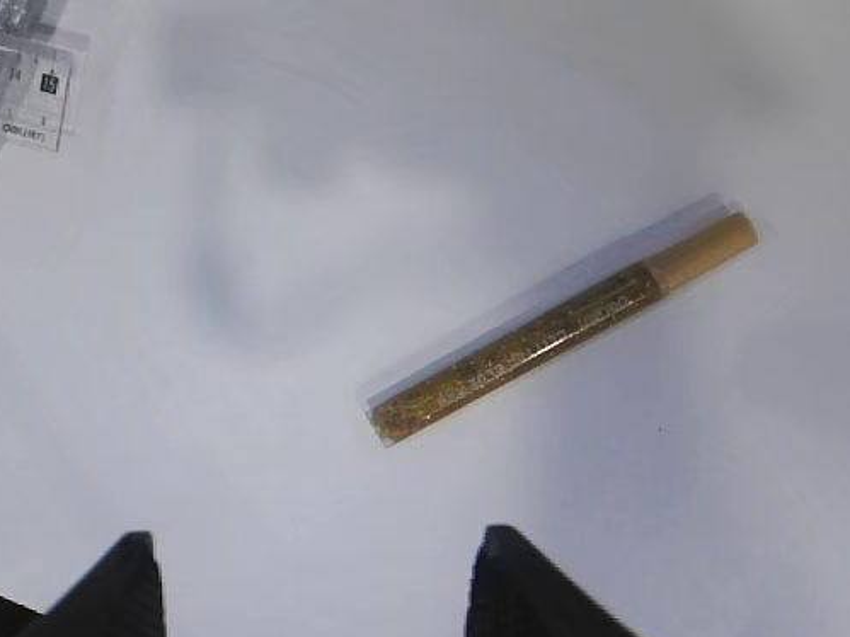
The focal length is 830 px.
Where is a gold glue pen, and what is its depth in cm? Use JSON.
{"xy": [612, 302], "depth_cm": 25.8}
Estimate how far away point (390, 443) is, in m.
0.27
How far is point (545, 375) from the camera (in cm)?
27.6
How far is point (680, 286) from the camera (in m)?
0.27
